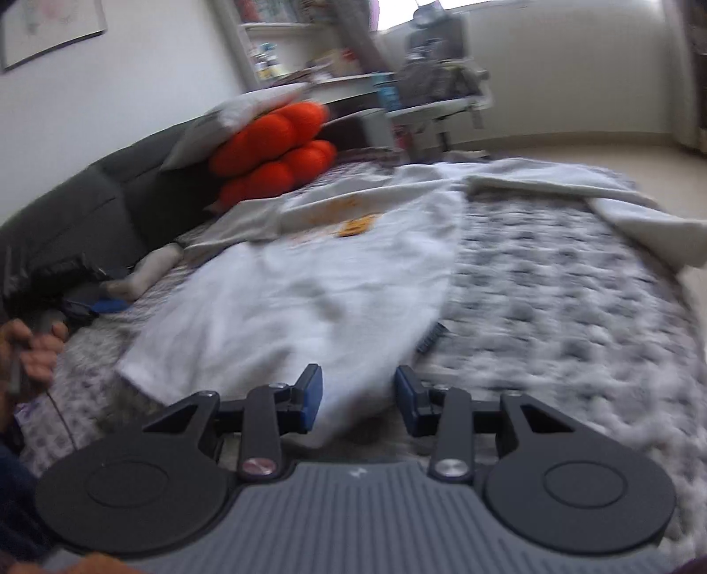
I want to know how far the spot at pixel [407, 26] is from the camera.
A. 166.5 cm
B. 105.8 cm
A
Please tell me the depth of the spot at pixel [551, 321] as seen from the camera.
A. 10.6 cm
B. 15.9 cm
B
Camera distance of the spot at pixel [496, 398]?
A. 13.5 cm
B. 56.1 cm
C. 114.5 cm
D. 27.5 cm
A
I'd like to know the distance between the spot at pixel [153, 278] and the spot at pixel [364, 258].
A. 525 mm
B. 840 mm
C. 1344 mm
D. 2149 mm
A
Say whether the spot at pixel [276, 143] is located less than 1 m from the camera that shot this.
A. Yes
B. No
A
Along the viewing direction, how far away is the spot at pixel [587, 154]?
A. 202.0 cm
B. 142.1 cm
B
